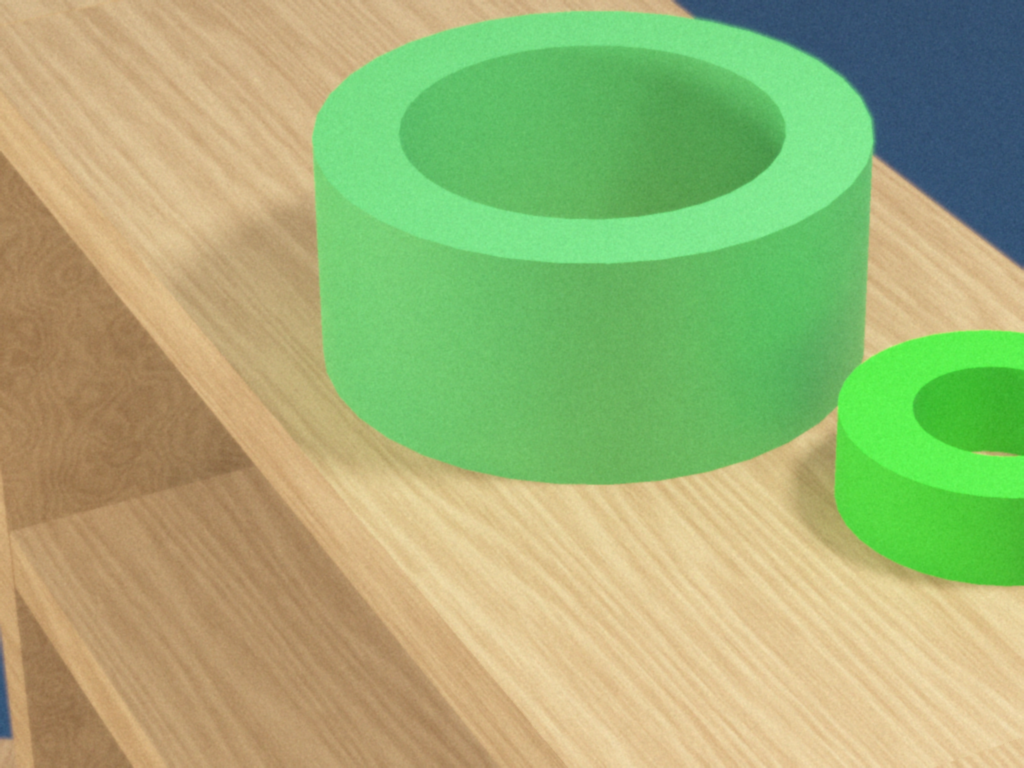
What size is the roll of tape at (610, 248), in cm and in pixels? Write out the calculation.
Real span ≈ 10.7 cm
Edges: (318, 248), (868, 248)
Span in pixels = 868 − 318 = 550 px
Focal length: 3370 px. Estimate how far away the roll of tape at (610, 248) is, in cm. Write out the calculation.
Depth = focal length × real span / span in pixels = 3370 × 10.7 / 550 = 65.6 cm
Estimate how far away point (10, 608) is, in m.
0.908
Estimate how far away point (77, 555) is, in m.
0.880
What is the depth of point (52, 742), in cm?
92.8
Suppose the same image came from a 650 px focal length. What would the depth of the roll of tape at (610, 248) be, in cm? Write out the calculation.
Depth = focal length × real span / span in pixels = 650 × 10.7 / 550 = 12.6 cm
